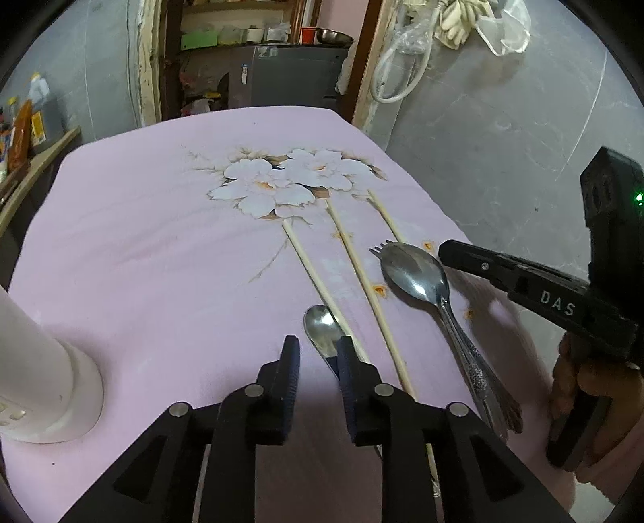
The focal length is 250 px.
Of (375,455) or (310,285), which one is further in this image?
(310,285)

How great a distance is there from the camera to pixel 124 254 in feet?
0.463

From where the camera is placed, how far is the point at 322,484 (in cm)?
8.5

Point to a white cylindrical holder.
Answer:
(36, 362)

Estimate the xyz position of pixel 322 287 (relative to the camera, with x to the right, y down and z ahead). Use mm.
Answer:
(3, 4, 148)

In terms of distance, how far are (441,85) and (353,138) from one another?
1.824 feet

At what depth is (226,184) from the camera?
0.204m

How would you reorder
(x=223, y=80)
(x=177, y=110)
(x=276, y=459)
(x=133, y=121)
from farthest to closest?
(x=223, y=80) > (x=177, y=110) > (x=133, y=121) > (x=276, y=459)

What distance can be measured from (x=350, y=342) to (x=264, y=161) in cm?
20.9

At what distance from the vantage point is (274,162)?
0.237 m

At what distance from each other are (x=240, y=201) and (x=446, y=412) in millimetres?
198

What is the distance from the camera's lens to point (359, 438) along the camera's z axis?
6.6 centimetres

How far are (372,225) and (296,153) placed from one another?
0.446ft

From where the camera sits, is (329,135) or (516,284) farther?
(329,135)

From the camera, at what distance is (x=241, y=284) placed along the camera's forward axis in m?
0.143

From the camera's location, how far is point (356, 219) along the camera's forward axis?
19.4cm

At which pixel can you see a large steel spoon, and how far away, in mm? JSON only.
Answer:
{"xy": [419, 278], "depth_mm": 147}

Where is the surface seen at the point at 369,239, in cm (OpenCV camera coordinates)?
(3.9, -3.1, 18.1)

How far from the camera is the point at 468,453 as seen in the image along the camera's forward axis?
4.6 centimetres

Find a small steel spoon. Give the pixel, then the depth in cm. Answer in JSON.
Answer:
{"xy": [324, 330], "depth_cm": 13.2}
